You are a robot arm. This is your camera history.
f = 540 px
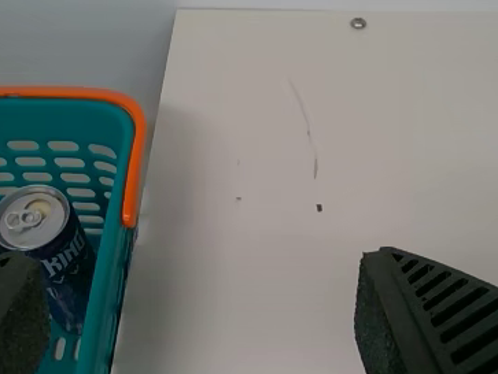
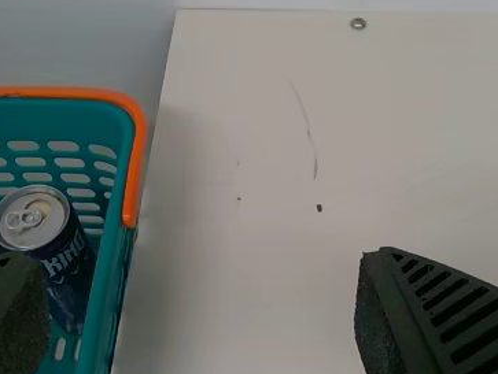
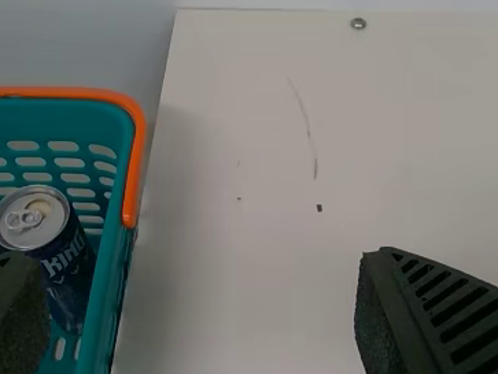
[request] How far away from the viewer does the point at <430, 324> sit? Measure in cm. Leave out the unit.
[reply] 9.2
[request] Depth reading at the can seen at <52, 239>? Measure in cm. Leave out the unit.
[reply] 35.7
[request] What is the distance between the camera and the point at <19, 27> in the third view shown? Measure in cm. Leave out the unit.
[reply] 53.8
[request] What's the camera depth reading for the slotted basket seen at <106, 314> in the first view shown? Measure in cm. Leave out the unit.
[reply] 28.1
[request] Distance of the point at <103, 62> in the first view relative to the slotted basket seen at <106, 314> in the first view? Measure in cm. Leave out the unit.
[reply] 35.9
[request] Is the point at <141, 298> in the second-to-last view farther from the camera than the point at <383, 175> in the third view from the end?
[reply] No
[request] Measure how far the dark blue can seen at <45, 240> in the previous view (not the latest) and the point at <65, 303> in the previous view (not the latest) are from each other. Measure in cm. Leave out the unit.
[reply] 7.6
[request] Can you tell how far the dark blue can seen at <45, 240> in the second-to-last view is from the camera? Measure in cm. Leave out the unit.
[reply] 35.7
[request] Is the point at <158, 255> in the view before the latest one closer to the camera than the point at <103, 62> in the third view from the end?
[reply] Yes
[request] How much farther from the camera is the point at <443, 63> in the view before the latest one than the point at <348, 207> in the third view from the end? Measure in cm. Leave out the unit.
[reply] 8.5
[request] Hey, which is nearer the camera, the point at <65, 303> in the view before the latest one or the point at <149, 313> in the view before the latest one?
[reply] point at <149, 313> in the view before the latest one
